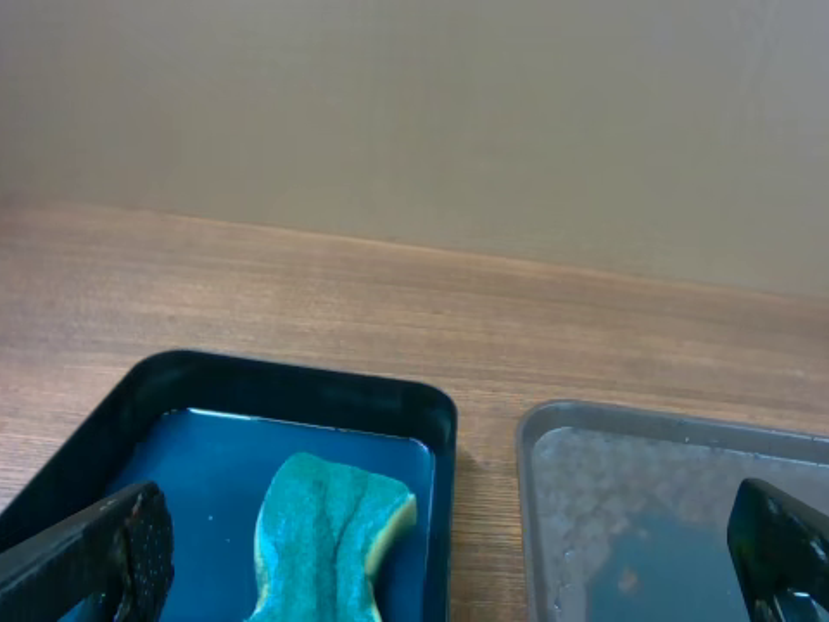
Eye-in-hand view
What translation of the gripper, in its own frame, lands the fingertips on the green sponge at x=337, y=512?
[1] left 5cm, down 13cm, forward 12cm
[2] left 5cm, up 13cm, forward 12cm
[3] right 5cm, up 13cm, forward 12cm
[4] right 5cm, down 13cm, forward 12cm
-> 1
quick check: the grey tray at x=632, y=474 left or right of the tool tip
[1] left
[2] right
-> 2
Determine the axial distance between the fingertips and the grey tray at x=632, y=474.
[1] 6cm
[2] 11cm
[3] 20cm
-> 3
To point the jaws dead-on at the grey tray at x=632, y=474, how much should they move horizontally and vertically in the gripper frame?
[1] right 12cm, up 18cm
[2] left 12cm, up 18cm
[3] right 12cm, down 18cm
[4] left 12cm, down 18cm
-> 3
